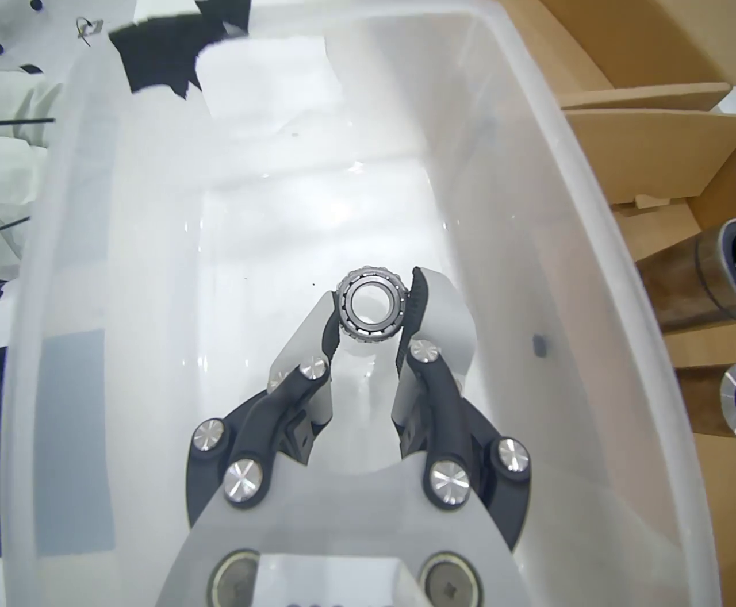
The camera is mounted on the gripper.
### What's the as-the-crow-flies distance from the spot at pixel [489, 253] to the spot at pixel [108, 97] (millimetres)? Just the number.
206

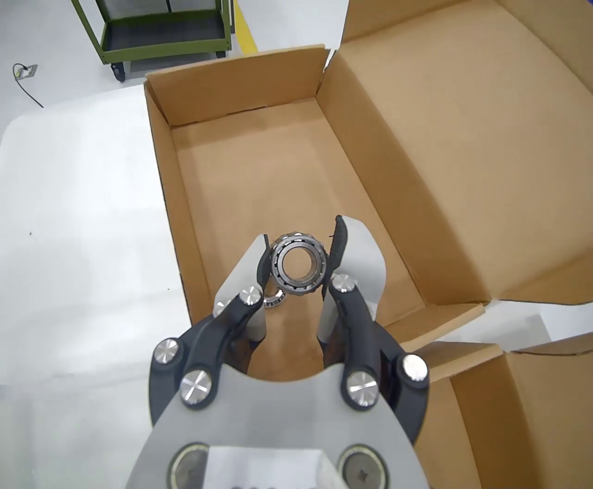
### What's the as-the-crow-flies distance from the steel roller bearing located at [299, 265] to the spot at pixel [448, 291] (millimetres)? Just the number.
135

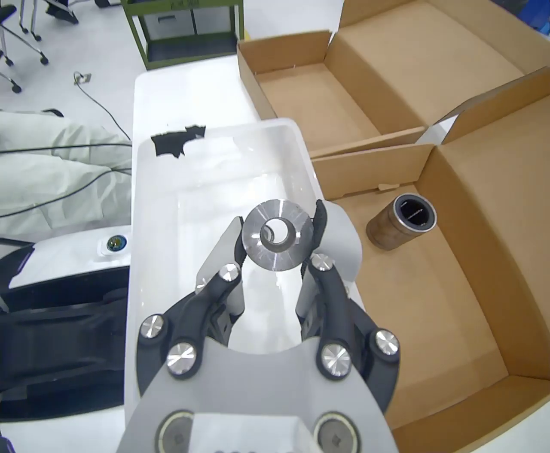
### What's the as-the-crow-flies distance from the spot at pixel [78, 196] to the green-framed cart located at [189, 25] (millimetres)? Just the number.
1471

